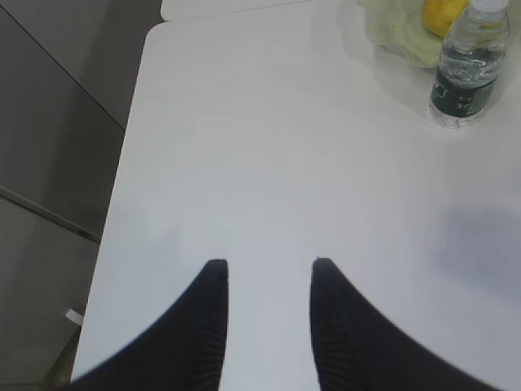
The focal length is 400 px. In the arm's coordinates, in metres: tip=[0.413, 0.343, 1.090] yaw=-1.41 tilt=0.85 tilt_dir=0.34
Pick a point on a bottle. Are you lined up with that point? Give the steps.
Bottle: pixel (473, 54)
Spot straight below the gripper: (327, 357)
Offset right in the image ≈ 0.160 m
Offset up in the image ≈ 0.256 m
Image right, in the arm's axes = (cos(yaw), sin(yaw)) = (cos(-1.41), sin(-1.41)) = (0.160, -0.987)
Image up, in the arm's axes = (-sin(yaw), cos(yaw)) = (0.987, 0.160)
Move = offset right × image right + offset up × image up = 0.160 × (0.160, -0.987) + 0.256 × (0.987, 0.160) = (0.278, -0.117) m
Goal = tip + move = (0.413, 0.343) + (0.278, -0.117) = (0.691, 0.226) m
Distance to move = √(0.278² + (-0.117)²) = 0.302 m
Lined up (within 0.02 m)? 0.302 ≥ 0.02, so no
